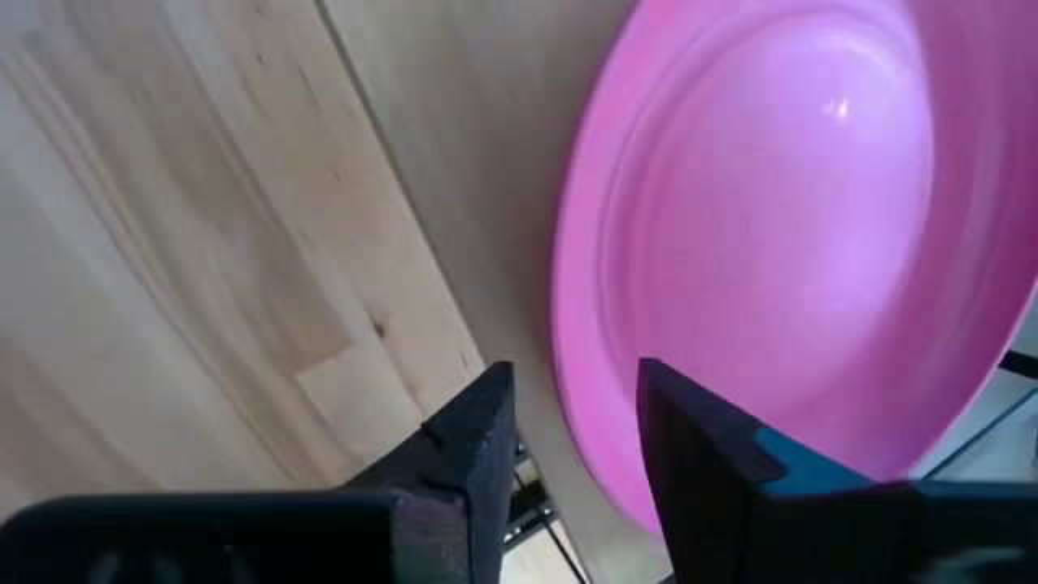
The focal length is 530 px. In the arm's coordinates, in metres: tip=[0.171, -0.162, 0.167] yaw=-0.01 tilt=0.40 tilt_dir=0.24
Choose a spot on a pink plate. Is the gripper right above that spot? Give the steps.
Pink plate: pixel (798, 236)
Going straight down, the gripper lands at: (518, 331)
Offset right in the picture ≈ 0.096 m
Offset up in the picture ≈ 0.020 m
Picture right, in the arm's axes = (cos(yaw), sin(yaw)) = (cos(-0.01), sin(-0.01)) = (1.000, -0.010)
Picture up, in the arm's axes = (-sin(yaw), cos(yaw)) = (0.010, 1.000)
Move = offset right * picture right + offset up * picture up = 0.096 * (1.000, -0.010) + 0.020 * (0.010, 1.000) = (0.096, 0.019) m
New position = tip + move = (0.171, -0.162) + (0.096, 0.019) = (0.267, -0.143) m
Length of the move = sqrt(0.096^2 + 0.019^2) = 0.098 m
Lined up (within 0.02 m)? 0.098 >= 0.02, so no
